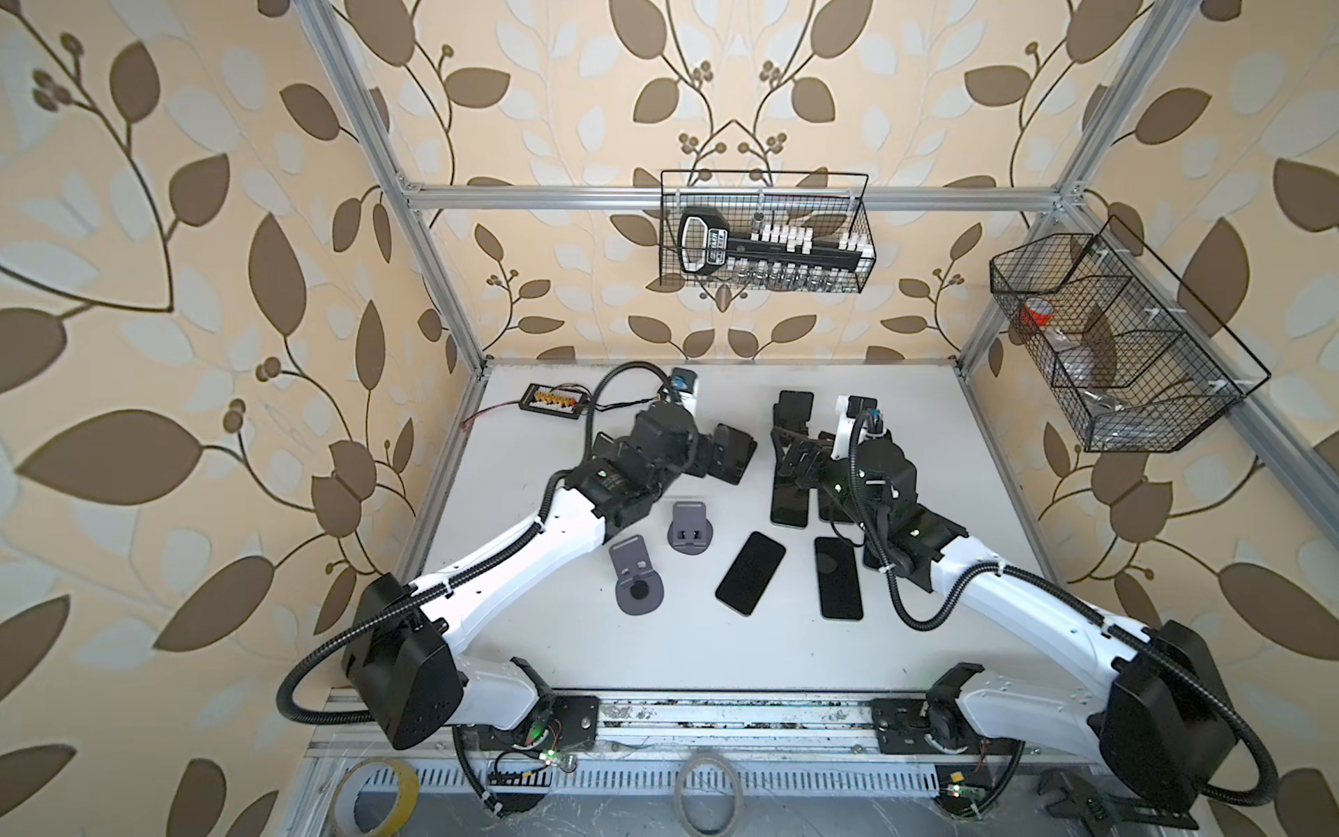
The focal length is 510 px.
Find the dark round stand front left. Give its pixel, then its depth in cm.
(639, 589), 87.7 cm
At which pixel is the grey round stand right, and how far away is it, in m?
(690, 532), 0.900 m
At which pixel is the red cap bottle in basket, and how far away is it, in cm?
(1040, 312), 89.6 cm
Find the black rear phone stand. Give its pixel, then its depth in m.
(791, 413), 1.043 m
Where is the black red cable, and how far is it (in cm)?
(511, 402), 114.4 cm
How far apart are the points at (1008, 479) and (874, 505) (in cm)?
64.3
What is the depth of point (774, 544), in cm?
93.4
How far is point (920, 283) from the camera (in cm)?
109.6
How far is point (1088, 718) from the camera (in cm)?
48.2
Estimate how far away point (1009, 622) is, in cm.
51.1
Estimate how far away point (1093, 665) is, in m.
0.436
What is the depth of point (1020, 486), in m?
1.070
